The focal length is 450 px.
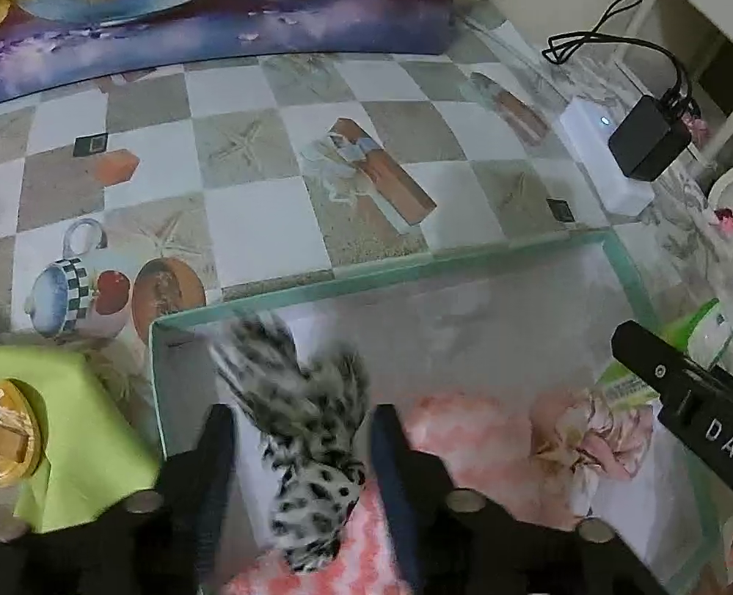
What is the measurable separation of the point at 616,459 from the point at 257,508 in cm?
19.1

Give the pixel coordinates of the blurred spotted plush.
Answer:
(311, 459)

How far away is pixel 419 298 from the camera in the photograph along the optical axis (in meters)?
0.250

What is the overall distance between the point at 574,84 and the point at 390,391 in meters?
0.443

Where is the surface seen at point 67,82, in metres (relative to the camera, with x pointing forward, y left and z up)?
(0.276, 0.235, 0.179)

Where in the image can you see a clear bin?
(373, 279)

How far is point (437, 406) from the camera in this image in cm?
18.9

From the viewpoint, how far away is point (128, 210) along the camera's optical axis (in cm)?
23.8

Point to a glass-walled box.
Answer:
(183, 378)

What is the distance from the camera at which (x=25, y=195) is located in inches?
8.88

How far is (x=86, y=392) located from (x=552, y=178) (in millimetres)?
356

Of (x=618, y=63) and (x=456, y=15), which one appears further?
(x=618, y=63)

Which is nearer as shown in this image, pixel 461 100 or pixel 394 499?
pixel 394 499

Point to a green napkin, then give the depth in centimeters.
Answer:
(81, 422), 17.0 centimeters

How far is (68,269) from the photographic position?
0.213 metres

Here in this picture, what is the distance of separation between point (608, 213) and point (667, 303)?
0.091m

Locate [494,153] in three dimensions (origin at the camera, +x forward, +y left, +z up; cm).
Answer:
(33.2, -10.2, 11.1)

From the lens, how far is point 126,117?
27.1 cm

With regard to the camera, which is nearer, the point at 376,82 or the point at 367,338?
the point at 367,338

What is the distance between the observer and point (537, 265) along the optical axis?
0.933 ft

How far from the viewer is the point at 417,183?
29.6 centimetres

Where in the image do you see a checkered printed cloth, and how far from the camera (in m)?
(227, 180), 0.262 m
